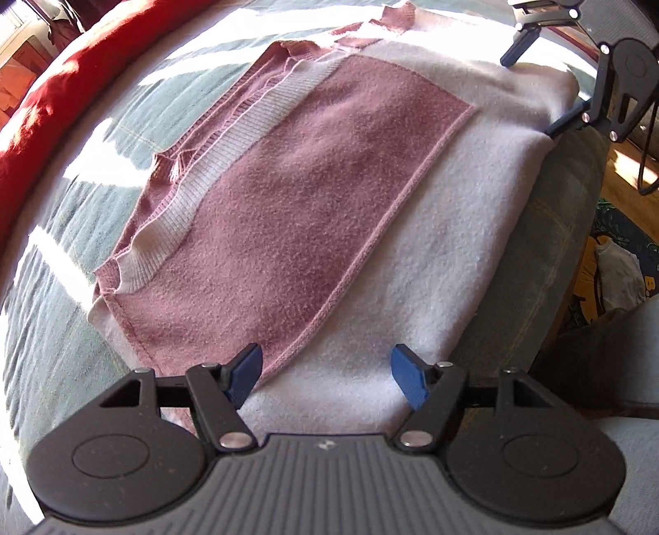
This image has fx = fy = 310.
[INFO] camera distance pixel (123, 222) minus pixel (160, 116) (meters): -0.053
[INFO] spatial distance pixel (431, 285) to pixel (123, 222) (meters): 0.289
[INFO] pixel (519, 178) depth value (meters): 0.175
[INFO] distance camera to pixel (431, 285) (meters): 0.168
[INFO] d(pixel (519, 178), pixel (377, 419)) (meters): 0.183
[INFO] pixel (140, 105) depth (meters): 0.349
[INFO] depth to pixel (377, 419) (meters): 0.154
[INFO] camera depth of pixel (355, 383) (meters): 0.163
